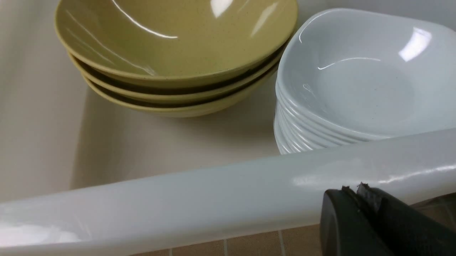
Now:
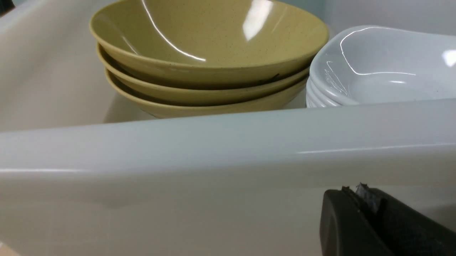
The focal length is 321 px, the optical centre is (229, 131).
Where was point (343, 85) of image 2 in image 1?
[310, 81]
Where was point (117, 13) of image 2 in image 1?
[81, 4]
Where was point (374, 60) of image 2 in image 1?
[339, 46]
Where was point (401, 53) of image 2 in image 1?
[364, 36]
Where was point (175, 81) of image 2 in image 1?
[153, 89]
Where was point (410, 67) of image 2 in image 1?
[372, 50]
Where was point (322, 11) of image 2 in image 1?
out of view
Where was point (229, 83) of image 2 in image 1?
[204, 85]
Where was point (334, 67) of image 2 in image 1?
[300, 62]
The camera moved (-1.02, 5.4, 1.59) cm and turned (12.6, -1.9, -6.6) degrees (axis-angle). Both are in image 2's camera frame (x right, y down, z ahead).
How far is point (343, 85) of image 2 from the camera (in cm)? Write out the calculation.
Match in image 1: (310, 81)
Lens distortion: small
Corrected for the turn = (310, 81) rotated by (-12.6, 1.9, 6.6) degrees = (322, 162)
Disparity in y = 162 − 85 = 77 px
Pixels from centre = 162 − 131 = 31 px
Depth = (focal length × move down − pixels from centre × move ahead) ÷ disparity = (321 × 5.4 − 31 × 1.59) ÷ 77 = (1733.4 − 49.29) ÷ 77 = 1684.11 ÷ 77 = 21.9 cm
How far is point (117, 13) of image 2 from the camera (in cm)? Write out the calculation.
Match in image 1: (81, 4)
Lens distortion: small
Corrected for the turn = (81, 4) rotated by (-12.6, 1.9, 6.6) degrees = (113, 67)
Disparity in y = 67 − 13 = 54 px
Pixels from centre = 67 − 131 = -64 px
Depth = (focal length × move down − pixels from centre × move ahead) ÷ disparity = (321 × 5.4 − (-64) × 1.59) ÷ 54 = (1733.4 − (-101.76)) ÷ 54 = 1835.16 ÷ 54 = 34.0 cm
